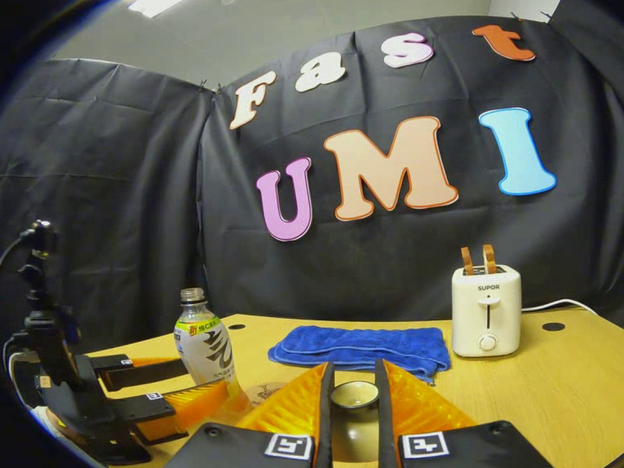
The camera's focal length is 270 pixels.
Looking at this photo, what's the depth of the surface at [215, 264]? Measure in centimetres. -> About 115.6 cm from the camera.
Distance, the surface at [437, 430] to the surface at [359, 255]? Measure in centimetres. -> Roughly 76.0 cm in a straight line.
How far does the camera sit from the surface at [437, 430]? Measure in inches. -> Maybe 2.1 in.
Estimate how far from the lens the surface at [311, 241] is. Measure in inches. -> Its depth is about 35.7 in.
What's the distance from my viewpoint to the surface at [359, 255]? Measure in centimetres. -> 80.6 cm, roughly.
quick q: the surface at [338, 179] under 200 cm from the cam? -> yes
